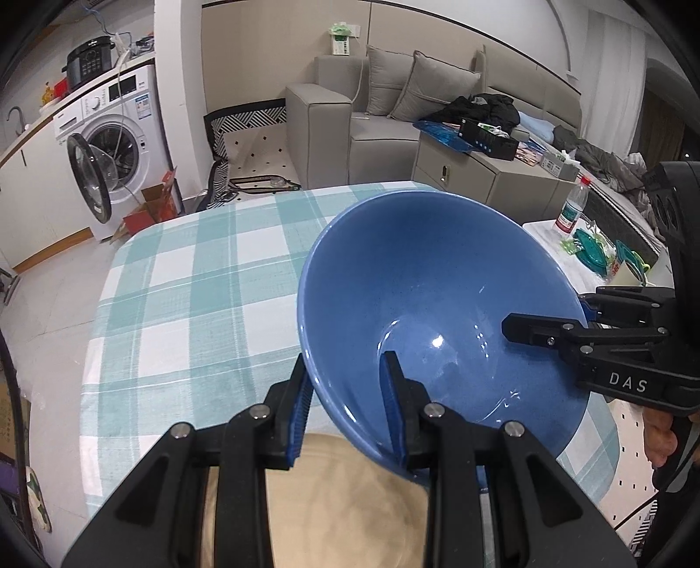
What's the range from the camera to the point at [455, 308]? 18.7 cm
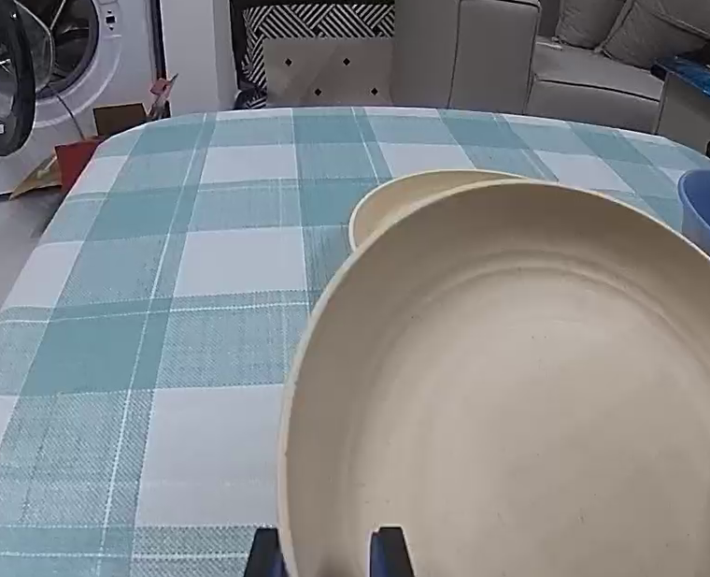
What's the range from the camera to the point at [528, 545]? 13.8 cm
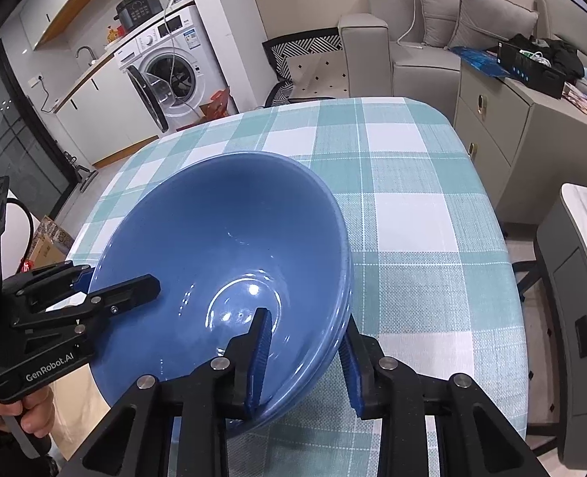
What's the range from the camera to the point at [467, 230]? 19.7 cm
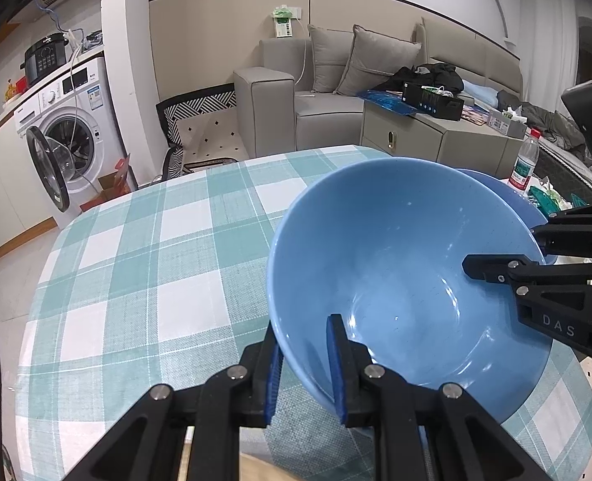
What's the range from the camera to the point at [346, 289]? 17.9 cm
